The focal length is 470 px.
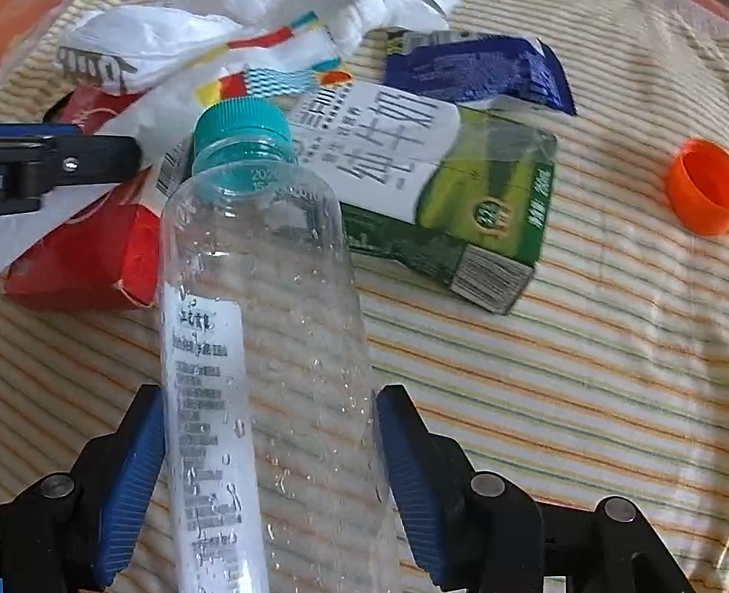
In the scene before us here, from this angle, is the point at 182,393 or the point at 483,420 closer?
the point at 182,393

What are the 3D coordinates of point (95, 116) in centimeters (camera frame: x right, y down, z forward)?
(-12.9, -8.9, 19.1)

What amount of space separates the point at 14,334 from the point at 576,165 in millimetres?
288

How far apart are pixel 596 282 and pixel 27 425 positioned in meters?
0.257

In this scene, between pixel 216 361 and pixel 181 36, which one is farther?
pixel 181 36

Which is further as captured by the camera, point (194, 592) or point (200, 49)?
point (200, 49)

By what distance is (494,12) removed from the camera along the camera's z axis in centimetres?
25.8

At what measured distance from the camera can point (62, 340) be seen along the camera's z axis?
0.179m

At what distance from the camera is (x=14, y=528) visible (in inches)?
2.09

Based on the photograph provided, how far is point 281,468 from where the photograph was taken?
0.092m

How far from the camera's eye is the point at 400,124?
0.554 ft

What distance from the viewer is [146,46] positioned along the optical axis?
6.52 inches

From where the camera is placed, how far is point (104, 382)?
0.172 m

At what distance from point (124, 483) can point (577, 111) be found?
256 millimetres

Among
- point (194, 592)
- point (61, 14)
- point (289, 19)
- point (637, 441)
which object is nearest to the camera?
point (194, 592)

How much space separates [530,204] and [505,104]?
0.303ft

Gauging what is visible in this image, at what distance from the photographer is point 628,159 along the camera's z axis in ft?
0.691

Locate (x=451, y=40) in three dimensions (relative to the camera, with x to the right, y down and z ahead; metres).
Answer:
(0.053, -0.135, 0.224)

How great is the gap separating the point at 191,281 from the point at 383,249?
86mm

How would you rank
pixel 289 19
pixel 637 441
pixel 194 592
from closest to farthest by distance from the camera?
1. pixel 194 592
2. pixel 637 441
3. pixel 289 19

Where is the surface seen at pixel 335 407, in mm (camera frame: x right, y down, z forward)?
(-6, 25, 104)

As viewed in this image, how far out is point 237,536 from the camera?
0.084m

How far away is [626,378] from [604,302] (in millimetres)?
33
